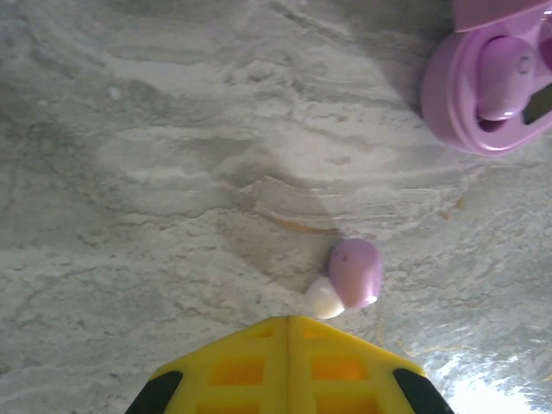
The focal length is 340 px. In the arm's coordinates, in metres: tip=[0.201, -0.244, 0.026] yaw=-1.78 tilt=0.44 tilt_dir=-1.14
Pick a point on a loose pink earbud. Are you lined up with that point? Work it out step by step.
Loose pink earbud: pixel (354, 272)
Going straight down, the gripper lands at: (269, 312)
Offset right in the picture ≈ 0.023 m
Offset up in the picture ≈ 0.014 m
Picture right, in the arm's axes = (cos(yaw), sin(yaw)) = (cos(-1.78), sin(-1.78)) = (-0.208, -0.978)
Picture up, in the arm's axes = (-sin(yaw), cos(yaw)) = (0.978, -0.208)
Move = offset right · picture right + offset up · picture up = 0.023 · (-0.208, -0.978) + 0.014 · (0.978, -0.208) = (0.009, -0.025) m
New position = tip + move = (0.201, -0.244) + (0.009, -0.025) = (0.210, -0.269) m
Length of the move = √(0.009² + (-0.025)²) = 0.027 m
Lined up (within 0.02 m)? 0.027 ≥ 0.02, so no
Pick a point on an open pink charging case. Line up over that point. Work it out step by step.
Open pink charging case: pixel (448, 95)
Going straight down, the gripper lands at: (269, 312)
Offset right in the picture ≈ 0.045 m
Offset up in the picture ≈ 0.064 m
Picture right, in the arm's axes = (cos(yaw), sin(yaw)) = (cos(-1.78), sin(-1.78)) = (-0.208, -0.978)
Picture up, in the arm's axes = (-sin(yaw), cos(yaw)) = (0.978, -0.208)
Move = offset right · picture right + offset up · picture up = 0.045 · (-0.208, -0.978) + 0.064 · (0.978, -0.208) = (0.053, -0.057) m
New position = tip + move = (0.201, -0.244) + (0.053, -0.057) = (0.254, -0.301) m
Length of the move = √(0.053² + (-0.057)²) = 0.078 m
Lined up to begin with (within 0.02 m)? 0.078 ≥ 0.02, so no
